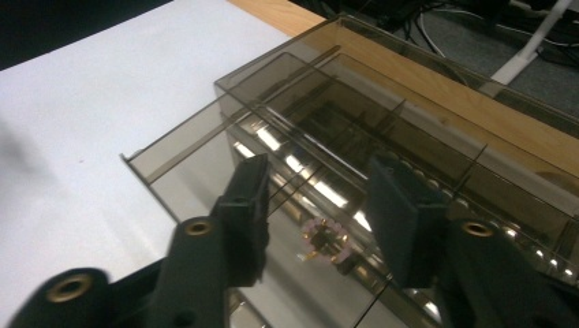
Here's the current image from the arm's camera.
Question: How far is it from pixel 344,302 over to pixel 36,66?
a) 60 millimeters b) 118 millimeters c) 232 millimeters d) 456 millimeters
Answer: d)

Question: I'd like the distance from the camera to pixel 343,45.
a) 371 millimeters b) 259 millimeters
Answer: b)

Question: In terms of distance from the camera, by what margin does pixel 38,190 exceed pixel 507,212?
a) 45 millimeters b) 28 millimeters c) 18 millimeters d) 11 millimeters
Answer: a)

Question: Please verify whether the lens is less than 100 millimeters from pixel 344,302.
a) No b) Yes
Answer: a)

